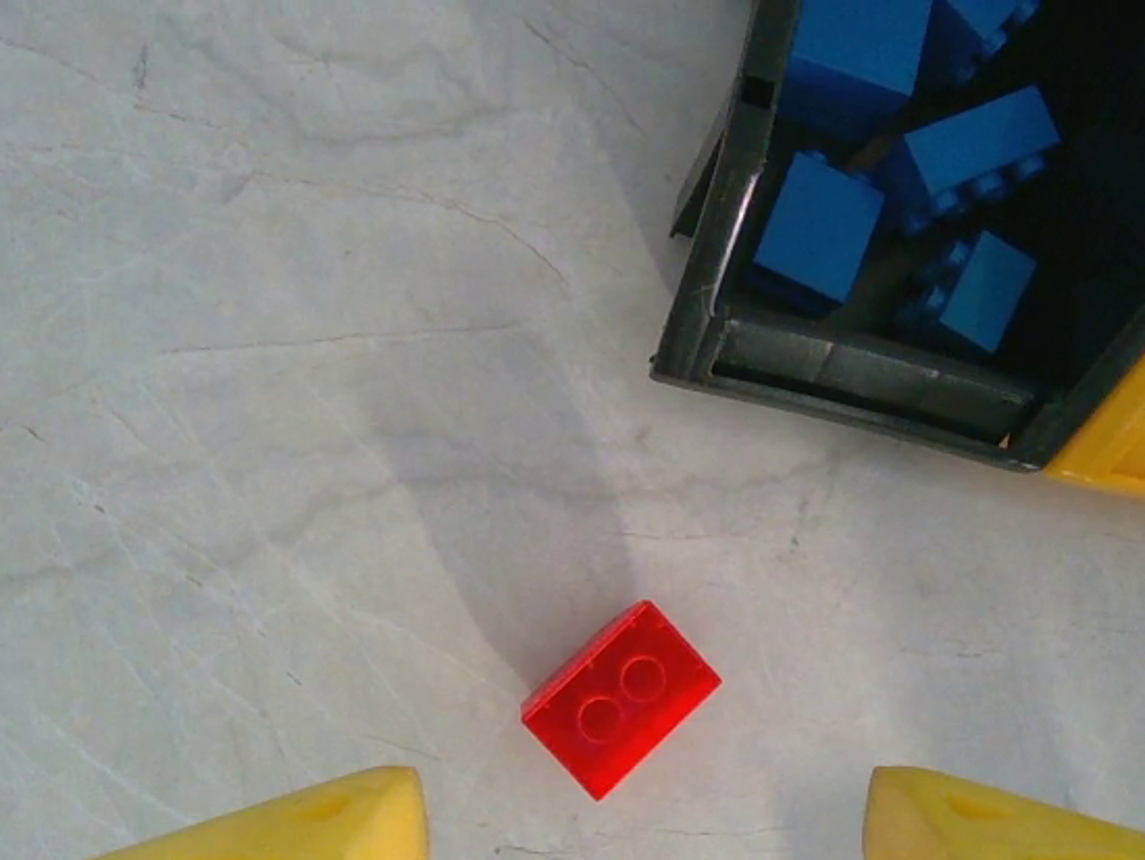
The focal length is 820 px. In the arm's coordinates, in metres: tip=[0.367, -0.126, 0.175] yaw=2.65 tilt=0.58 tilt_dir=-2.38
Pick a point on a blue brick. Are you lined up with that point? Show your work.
Blue brick: at (825, 217)
Where the gripper would land: (543, 676)
Offset right in the picture ≈ 0.083 m
Offset up in the picture ≈ 0.134 m
Picture right, in the arm's axes = (cos(yaw), sin(yaw)) = (cos(2.65), sin(2.65)) = (-0.882, 0.472)
Picture up, in the arm's axes = (-sin(yaw), cos(yaw)) = (-0.472, -0.882)
Move = offset right × picture right + offset up × picture up = 0.083 × (-0.882, 0.472) + 0.134 × (-0.472, -0.882) = (-0.136, -0.079) m
Goal = tip + move = (0.367, -0.126) + (-0.136, -0.079) = (0.231, -0.205) m
Distance to move = √((-0.136)² + (-0.079)²) = 0.157 m
Lined up (within 0.02 m)? 0.157 ≥ 0.02, so no
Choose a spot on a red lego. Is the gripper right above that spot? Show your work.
Red lego: at (621, 696)
Where the gripper would land: (543, 676)
Offset right in the picture ≈ 0.021 m
Offset up in the picture ≈ -0.005 m
Picture right, in the arm's axes = (cos(yaw), sin(yaw)) = (cos(2.65), sin(2.65)) = (-0.882, 0.472)
Picture up, in the arm's axes = (-sin(yaw), cos(yaw)) = (-0.472, -0.882)
Move = offset right × picture right + offset up × picture up = 0.021 × (-0.882, 0.472) + (-0.005) × (-0.472, -0.882) = (-0.016, 0.014) m
Goal = tip + move = (0.367, -0.126) + (-0.016, 0.014) = (0.351, -0.112) m
Distance to move = √((-0.016)² + 0.014²) = 0.021 m
Lined up (within 0.02 m)? 0.021 ≥ 0.02, so no
